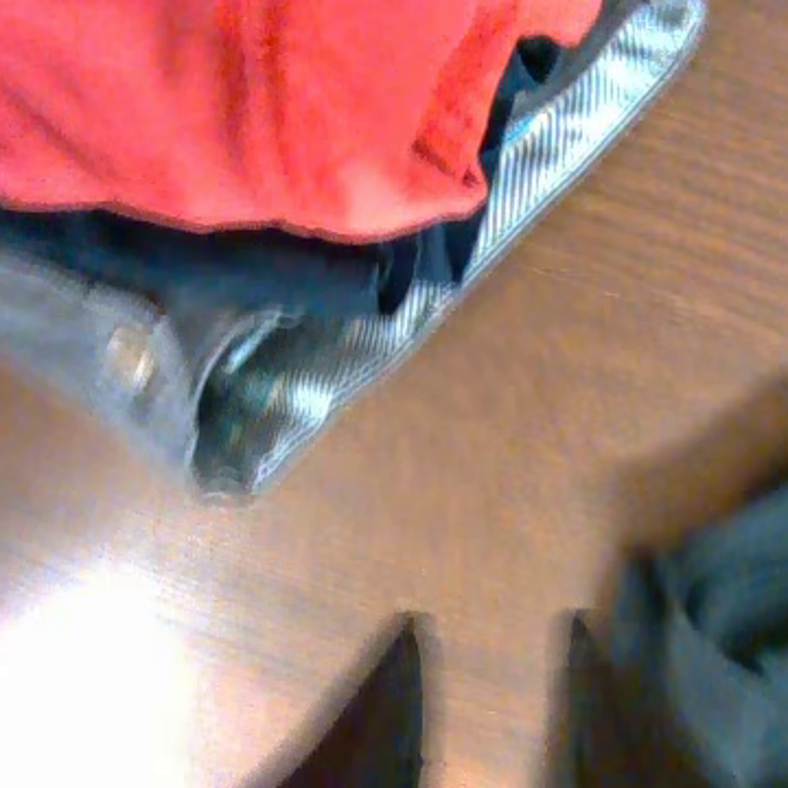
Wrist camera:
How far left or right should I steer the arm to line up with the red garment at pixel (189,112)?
0.06 m left
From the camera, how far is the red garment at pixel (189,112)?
0.14 m
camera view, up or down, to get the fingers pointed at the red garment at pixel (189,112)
Up
